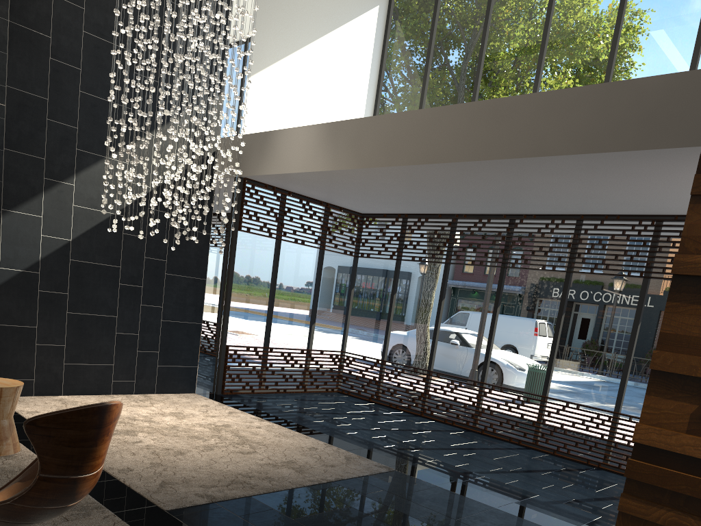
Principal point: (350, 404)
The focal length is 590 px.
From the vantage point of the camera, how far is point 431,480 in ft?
17.3

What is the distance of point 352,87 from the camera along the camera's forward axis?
8.48 m

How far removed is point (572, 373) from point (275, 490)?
4190 millimetres

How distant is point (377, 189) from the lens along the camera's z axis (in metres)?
6.99

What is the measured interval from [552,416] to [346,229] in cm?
416

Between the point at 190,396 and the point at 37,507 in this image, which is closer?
the point at 37,507

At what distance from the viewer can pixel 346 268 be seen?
9.18m

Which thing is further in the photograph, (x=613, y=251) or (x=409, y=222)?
(x=409, y=222)

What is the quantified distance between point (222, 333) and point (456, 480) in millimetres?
3908

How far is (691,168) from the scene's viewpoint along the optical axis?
175 inches

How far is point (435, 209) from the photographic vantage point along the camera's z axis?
781cm

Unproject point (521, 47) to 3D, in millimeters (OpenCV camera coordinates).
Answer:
(2109, -4391, 7259)

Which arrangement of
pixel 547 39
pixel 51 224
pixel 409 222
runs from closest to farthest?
pixel 51 224
pixel 547 39
pixel 409 222

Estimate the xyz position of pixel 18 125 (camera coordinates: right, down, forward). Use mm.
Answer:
(-3177, -2668, 5643)

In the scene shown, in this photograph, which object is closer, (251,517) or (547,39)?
(251,517)

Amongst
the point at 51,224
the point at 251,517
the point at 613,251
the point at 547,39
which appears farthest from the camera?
the point at 547,39

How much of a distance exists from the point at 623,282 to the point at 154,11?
231 inches

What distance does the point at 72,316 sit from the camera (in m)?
6.39

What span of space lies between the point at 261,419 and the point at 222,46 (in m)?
3.70

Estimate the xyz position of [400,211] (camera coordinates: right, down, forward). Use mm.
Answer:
(700, -2729, 8325)

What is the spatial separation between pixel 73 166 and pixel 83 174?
111mm

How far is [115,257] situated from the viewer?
6.58 meters

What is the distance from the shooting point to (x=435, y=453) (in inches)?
250
